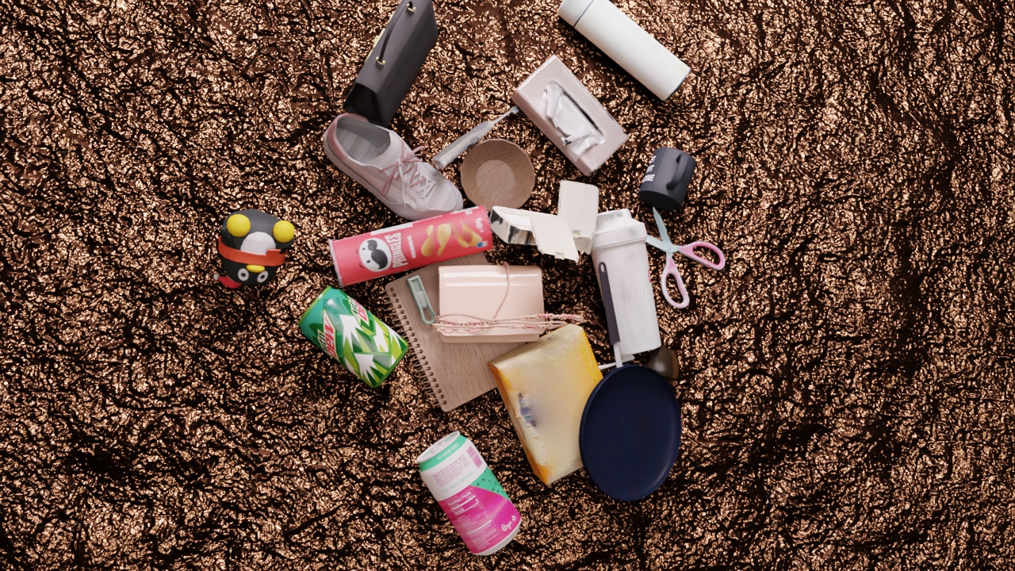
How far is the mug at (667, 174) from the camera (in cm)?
114.9
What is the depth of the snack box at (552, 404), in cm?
108.4
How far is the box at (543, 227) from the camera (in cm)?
104.1
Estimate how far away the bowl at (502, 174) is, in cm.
113.2
